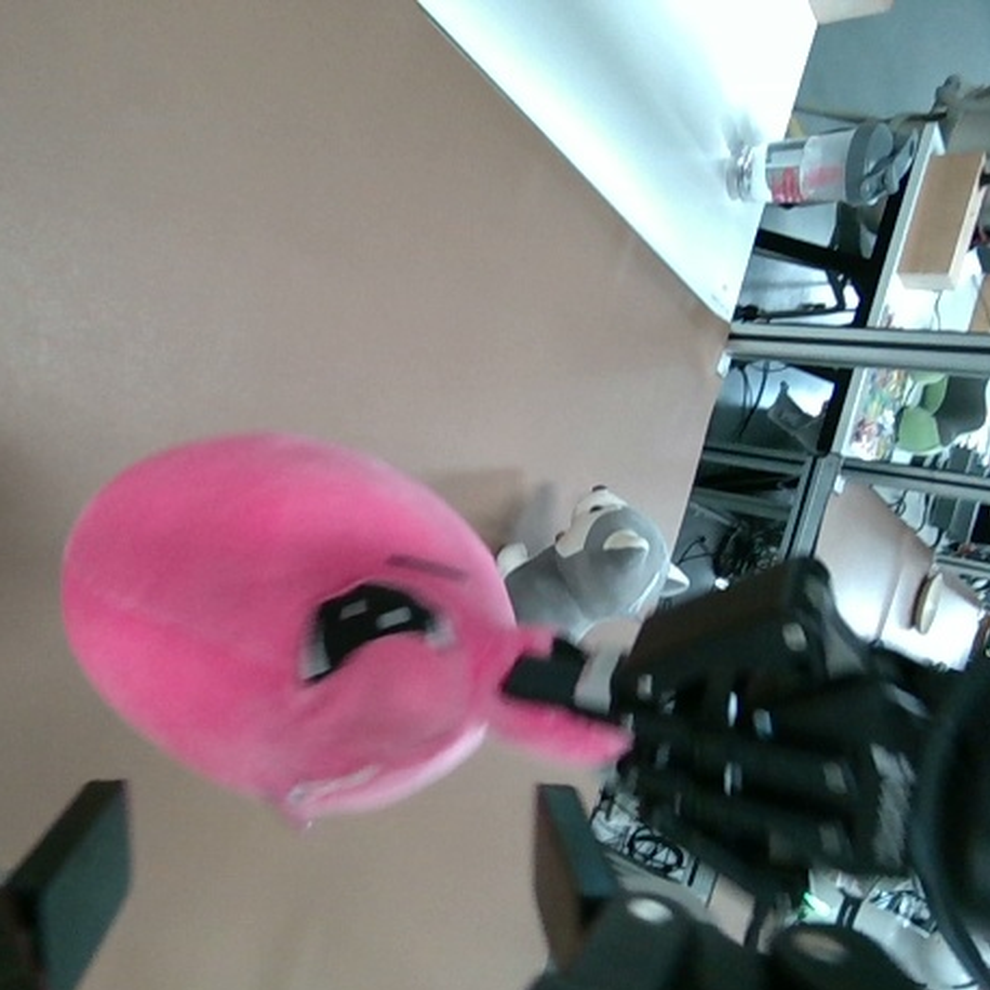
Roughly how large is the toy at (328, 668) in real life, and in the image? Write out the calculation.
Actual size: about 17.2 cm
Edge pixels: (164, 451), (419, 787)
Size in the image = sqrt((419 - 164)^2 + (787 - 451)^2) = 422 px
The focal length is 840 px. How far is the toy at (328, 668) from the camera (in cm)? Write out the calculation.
Distance from the camera = focal length * actual size / size in the image = 840 * 17.2 / 422 = 34.2 cm
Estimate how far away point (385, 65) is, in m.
0.641
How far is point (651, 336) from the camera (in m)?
1.012
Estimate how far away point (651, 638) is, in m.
0.292
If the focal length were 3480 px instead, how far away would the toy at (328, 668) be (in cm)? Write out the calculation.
Distance from the camera = focal length * actual size / size in the image = 3480 * 17.2 / 422 = 141.8 cm
